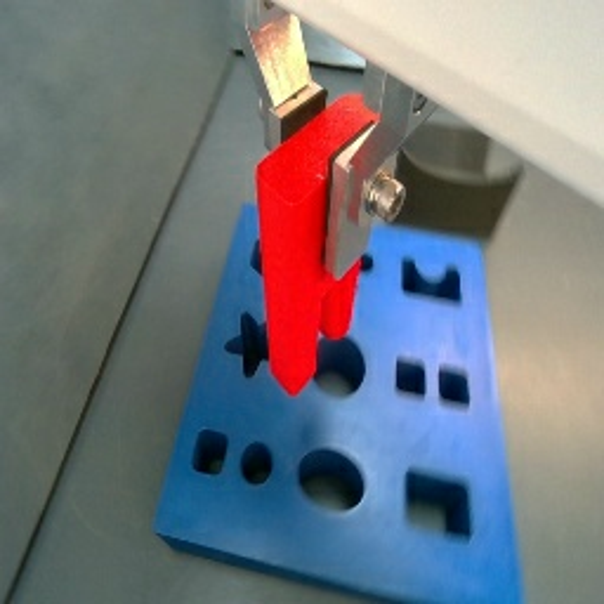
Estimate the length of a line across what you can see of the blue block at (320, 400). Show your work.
Real span ≈ 22.6 cm
Edges: (195, 378), (502, 433)
Span in the image = √((502 - 195)² + (433 - 378)²) = 312 px
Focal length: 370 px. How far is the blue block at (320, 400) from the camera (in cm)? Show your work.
Depth = focal length × real span / span in the image = 370 × 22.6 / 312 = 26.8 cm
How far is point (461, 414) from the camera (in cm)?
26.9
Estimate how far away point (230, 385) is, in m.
0.278
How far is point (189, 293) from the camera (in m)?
0.377
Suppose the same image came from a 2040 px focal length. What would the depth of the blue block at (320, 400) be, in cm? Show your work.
Depth = focal length × real span / span in the image = 2040 × 22.6 / 312 = 147.8 cm
